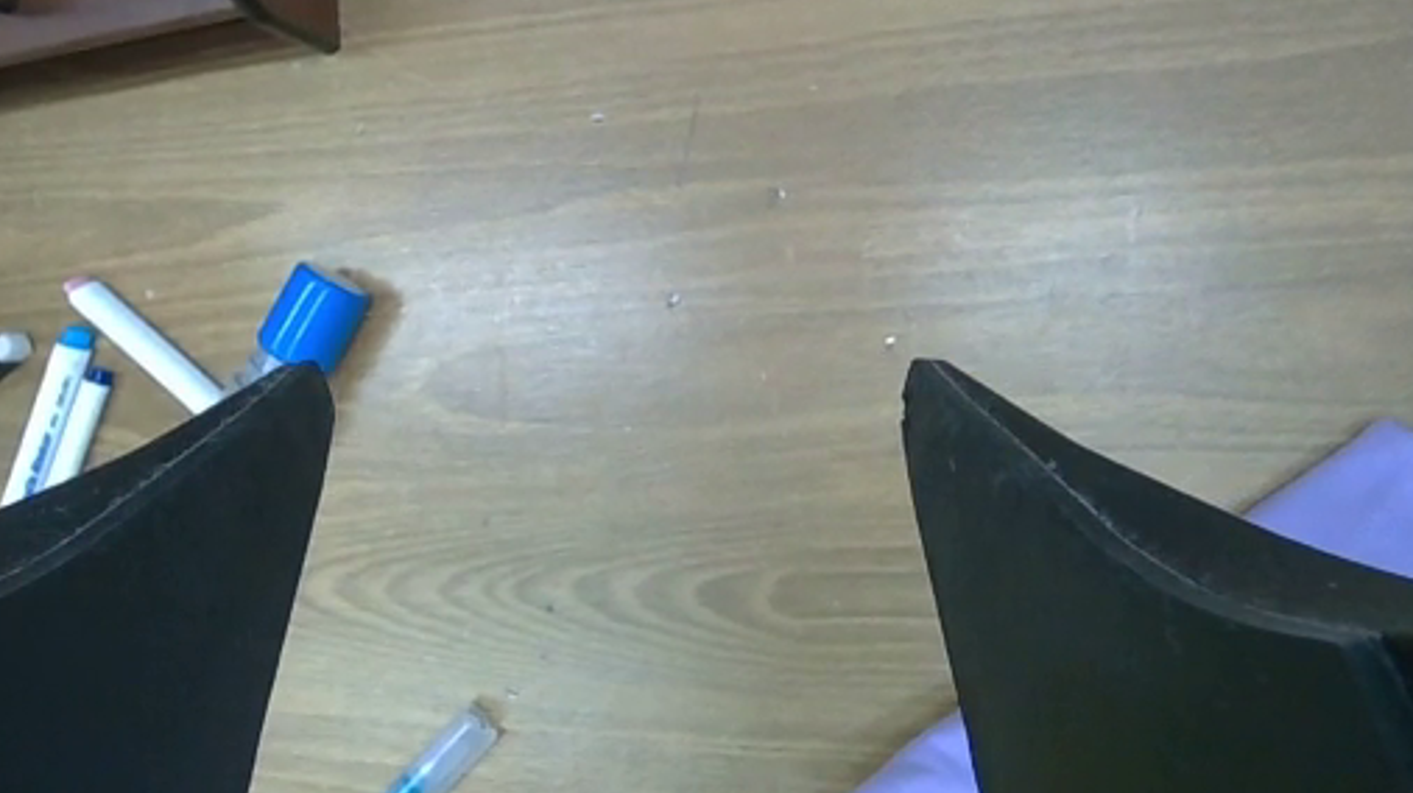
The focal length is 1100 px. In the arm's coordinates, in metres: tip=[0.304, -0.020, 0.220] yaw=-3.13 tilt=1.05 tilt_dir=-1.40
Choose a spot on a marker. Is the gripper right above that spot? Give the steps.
Marker: pixel (6, 350)
Going straight down, the gripper lands at: (812, 405)
Error right in the image ≈ -0.303 m
Error up in the image ≈ 0.025 m
Image right, in the arm's axes = (cos(yaw), sin(yaw)) = (cos(-3.13), sin(-3.13)) = (-1.000, -0.012)
Image up, in the arm's axes = (-sin(yaw), cos(yaw)) = (0.012, -1.000)
Move = error right * image right + error up * image up = -0.303 * (-1.000, -0.012) + 0.025 * (0.012, -1.000) = (0.303, -0.021) m
Target = tip + move = (0.304, -0.020) + (0.303, -0.021) = (0.607, -0.041) m
Length of the move = sqrt(0.303^2 + (-0.021)^2) = 0.304 m
Lined up (within 0.02 m)? 0.304 >= 0.02, so no
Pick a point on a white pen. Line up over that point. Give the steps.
White pen: pixel (74, 350)
Going straight down, the gripper lands at: (812, 405)
Error right in the image ≈ -0.275 m
Error up in the image ≈ 0.024 m
Image right, in the arm's axes = (cos(yaw), sin(yaw)) = (cos(-3.13), sin(-3.13)) = (-1.000, -0.012)
Image up, in the arm's axes = (-sin(yaw), cos(yaw)) = (0.012, -1.000)
Move = error right * image right + error up * image up = -0.275 * (-1.000, -0.012) + 0.024 * (0.012, -1.000) = (0.275, -0.021) m
Target = tip + move = (0.304, -0.020) + (0.275, -0.021) = (0.579, -0.041) m
Length of the move = sqrt(0.275^2 + (-0.021)^2) = 0.276 m
Lined up before the move (within 0.02 m)? 0.276 >= 0.02, so no
